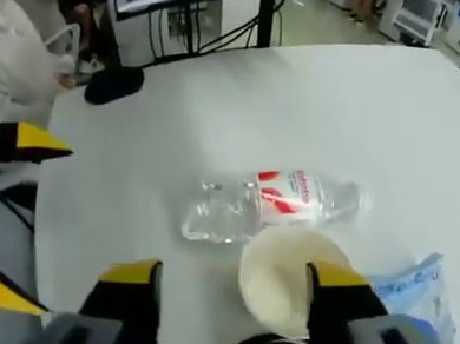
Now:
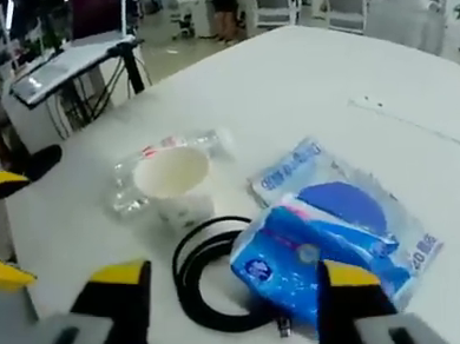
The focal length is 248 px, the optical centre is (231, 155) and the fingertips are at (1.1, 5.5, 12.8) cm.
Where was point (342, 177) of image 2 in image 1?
[434, 317]
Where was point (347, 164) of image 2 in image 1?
[447, 304]
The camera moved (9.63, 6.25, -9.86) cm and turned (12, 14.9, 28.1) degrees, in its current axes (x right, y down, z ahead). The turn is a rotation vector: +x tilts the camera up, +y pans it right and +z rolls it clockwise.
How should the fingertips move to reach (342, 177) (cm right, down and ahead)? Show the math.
Same point in image 1: (434, 317)
Lens distortion: too large to triangulate
Depth by eye ≈ 26.9 cm
Right of the camera ≈ 13.0 cm
Down from the camera ≈ 2.6 cm
From the fingertips = (right, down, depth) - fingertips = (13.0, 2.6, 26.9) - (1.1, 5.5, 12.8) = (11.9, -2.9, 14.1) cm
Between the fingers? no
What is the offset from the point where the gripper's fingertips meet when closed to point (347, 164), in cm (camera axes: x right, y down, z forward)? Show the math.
Same point in image 1: (447, 304)
Lens distortion: too large to triangulate
Depth by eye ≈ 28.0 cm
Right of the camera ≈ 14.2 cm
Down from the camera ≈ 1.1 cm
From the fingertips = (right, down, depth) - fingertips = (14.2, 1.1, 28.0) - (1.1, 5.5, 12.8) = (13.1, -4.4, 15.2) cm
Between the fingers? no
